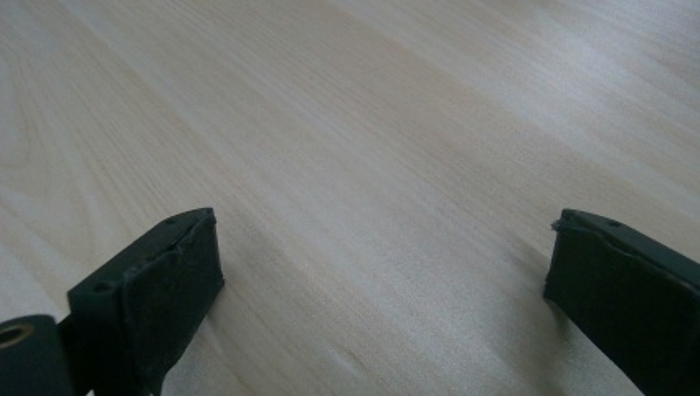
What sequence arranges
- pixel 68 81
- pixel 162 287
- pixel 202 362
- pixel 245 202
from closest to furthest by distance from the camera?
pixel 162 287 < pixel 202 362 < pixel 245 202 < pixel 68 81

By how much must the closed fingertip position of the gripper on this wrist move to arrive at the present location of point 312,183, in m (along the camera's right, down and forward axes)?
(-0.020, -0.011, 0.001)

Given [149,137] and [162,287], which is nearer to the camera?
[162,287]

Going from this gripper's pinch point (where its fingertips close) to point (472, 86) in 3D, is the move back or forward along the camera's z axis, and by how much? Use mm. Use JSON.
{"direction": "forward", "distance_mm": 20}

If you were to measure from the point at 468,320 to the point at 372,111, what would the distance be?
0.075 meters

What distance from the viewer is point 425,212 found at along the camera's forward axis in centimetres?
10.9

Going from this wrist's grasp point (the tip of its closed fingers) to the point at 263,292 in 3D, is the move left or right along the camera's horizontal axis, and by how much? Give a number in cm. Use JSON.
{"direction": "left", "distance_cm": 3.2}

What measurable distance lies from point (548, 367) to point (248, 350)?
7.6 centimetres

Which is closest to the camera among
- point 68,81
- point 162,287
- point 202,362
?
point 162,287

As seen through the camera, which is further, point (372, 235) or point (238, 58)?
point (238, 58)

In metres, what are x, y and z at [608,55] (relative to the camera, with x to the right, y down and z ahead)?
(0.102, -0.056, 0.140)

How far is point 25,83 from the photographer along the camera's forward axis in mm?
134

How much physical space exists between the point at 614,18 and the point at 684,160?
0.232ft

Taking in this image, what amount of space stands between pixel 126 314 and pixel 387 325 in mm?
61

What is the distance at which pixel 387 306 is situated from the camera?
0.317ft

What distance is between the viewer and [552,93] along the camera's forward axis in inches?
5.15

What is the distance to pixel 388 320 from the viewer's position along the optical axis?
0.311ft

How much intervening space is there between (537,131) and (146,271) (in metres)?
0.123

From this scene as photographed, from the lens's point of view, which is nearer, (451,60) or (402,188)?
(402,188)

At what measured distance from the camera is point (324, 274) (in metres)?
0.101

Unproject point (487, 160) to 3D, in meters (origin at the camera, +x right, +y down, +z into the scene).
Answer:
(0.045, -0.012, 0.118)

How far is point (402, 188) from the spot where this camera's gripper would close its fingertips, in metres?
0.012

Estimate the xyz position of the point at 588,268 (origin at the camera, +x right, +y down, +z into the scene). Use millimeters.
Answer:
(47, 14, 70)

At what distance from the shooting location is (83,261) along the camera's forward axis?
0.102 m

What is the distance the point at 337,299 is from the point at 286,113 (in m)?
0.068

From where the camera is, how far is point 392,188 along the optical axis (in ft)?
0.370

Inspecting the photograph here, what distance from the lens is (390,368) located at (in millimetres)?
90
